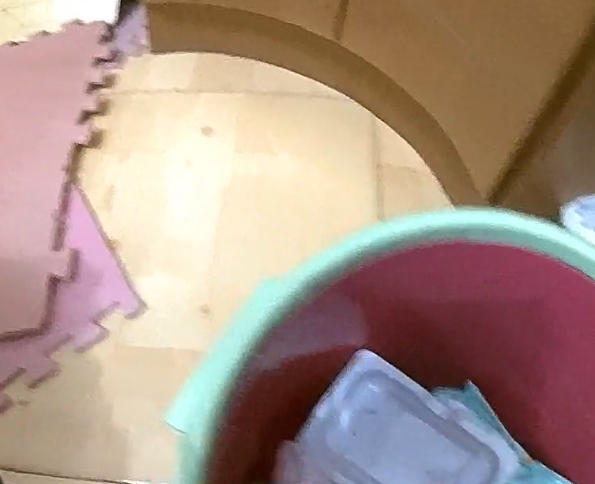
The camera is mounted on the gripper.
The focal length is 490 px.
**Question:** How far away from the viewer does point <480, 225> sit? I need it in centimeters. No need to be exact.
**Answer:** 20 cm.

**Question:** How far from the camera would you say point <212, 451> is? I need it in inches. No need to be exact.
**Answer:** 6 in.

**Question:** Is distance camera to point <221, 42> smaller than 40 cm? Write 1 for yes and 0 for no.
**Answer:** 0

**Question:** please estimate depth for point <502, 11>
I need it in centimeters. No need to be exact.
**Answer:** 31 cm.

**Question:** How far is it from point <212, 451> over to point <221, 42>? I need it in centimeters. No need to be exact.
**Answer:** 62 cm.

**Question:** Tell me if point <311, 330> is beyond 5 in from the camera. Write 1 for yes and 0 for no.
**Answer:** 1

